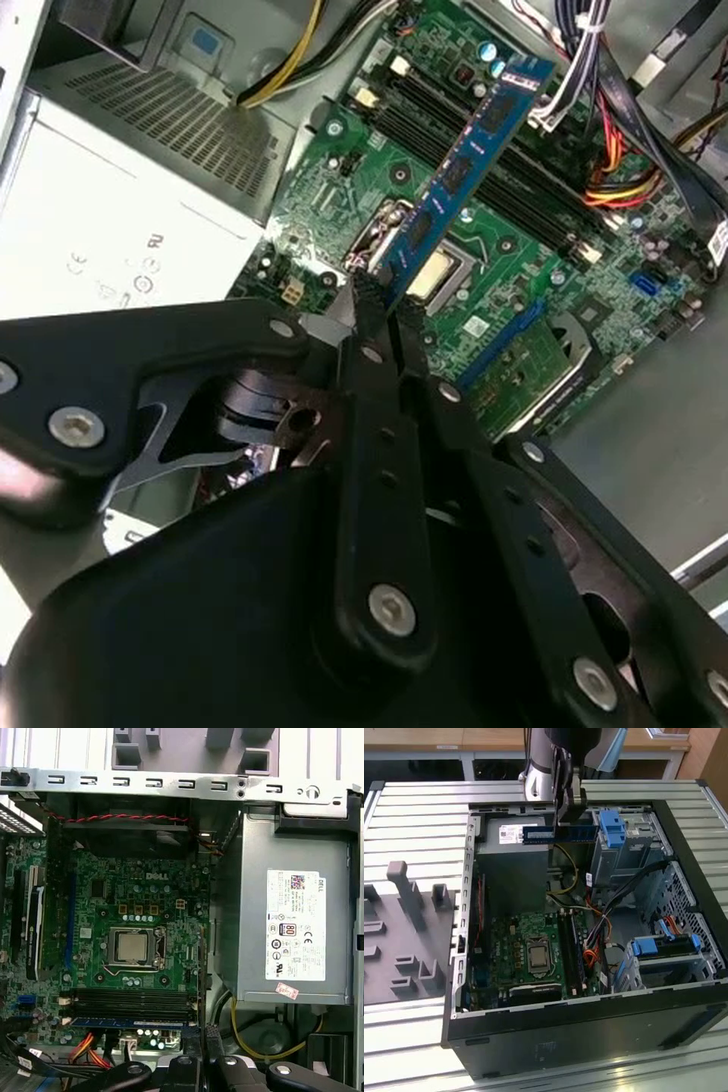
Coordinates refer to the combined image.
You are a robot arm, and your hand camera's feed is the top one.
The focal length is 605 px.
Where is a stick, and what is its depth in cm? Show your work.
Location: (477, 137)
Opposite edges: (390, 273), (535, 59)
Size in pixels = √((535 - 390)² + (273 - 59)²) = 258 px
Actual size ≈ 6.2 cm
Depth = focal length · actual size / size in pixels = 605 · 6.2 / 258 = 14.5 cm
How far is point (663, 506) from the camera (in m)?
0.32
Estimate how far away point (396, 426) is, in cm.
9.8
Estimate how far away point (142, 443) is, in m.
0.09
